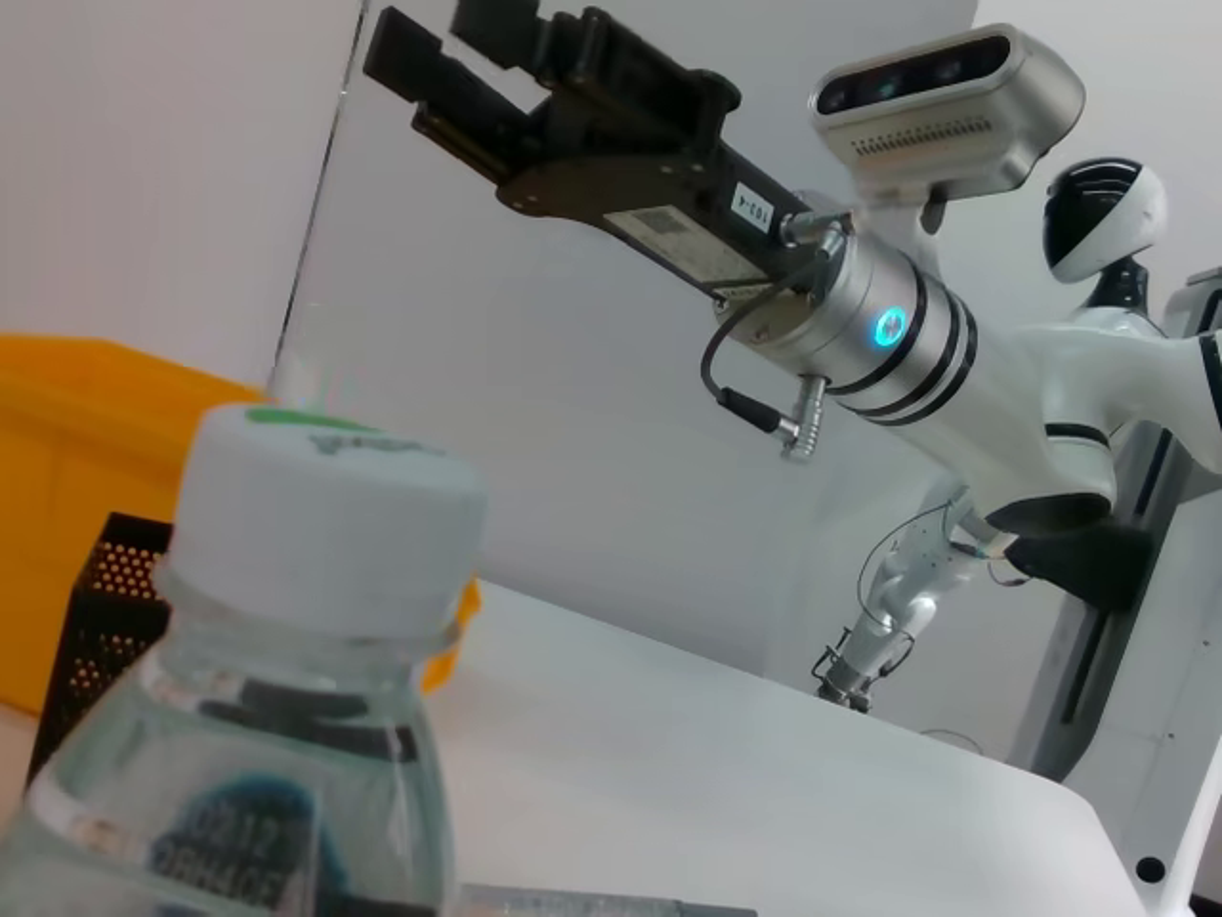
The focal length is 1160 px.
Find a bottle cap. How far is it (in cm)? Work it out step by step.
Location: (327, 505)
Edges: (180, 495), (474, 556)
Size in the image = √((474 - 180)² + (556 - 495)²) = 300 px
Physical size ≈ 3.1 cm
Distance from the camera = focal length · physical size / size in the image = 1160 · 3.1 / 300 = 12.0 cm
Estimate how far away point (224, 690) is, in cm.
11.7
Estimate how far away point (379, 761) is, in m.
0.126
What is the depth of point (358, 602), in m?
0.116
